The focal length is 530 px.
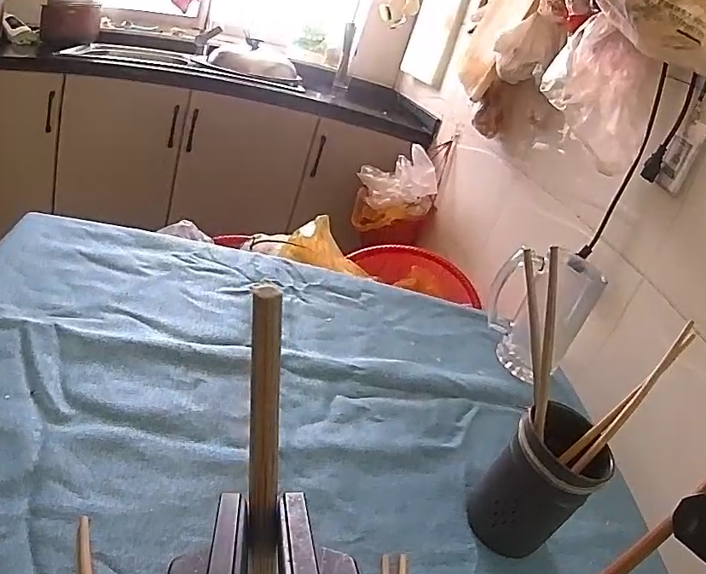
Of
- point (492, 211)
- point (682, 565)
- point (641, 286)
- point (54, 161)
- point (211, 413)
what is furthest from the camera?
point (54, 161)

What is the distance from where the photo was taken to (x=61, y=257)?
484 millimetres

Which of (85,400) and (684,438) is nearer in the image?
(85,400)

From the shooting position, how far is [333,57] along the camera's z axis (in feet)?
6.192

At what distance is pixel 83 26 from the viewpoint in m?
1.470

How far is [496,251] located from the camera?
1096mm

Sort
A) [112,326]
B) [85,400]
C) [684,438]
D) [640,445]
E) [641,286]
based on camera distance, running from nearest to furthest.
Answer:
1. [85,400]
2. [112,326]
3. [684,438]
4. [640,445]
5. [641,286]

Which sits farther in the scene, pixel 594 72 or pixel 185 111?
pixel 185 111

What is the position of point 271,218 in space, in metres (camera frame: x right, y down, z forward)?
(-0.242, -0.209, 1.571)

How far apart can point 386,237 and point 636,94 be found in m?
0.829

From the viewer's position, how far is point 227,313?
49.9 centimetres

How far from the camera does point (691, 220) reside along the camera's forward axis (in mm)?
617

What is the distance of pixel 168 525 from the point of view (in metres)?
0.279

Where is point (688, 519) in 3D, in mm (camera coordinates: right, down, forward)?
(127, 75, 149)

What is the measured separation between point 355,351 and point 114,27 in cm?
178.0

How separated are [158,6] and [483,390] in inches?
74.26

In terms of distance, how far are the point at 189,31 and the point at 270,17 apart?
1.006 ft

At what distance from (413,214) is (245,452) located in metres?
1.101

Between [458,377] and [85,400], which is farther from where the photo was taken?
[458,377]

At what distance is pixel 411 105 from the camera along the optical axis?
172.3cm

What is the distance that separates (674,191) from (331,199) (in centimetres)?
107.3

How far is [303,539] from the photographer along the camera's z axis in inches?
3.72

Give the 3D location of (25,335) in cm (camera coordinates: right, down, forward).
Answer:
(-26.6, 3.2, 36.7)
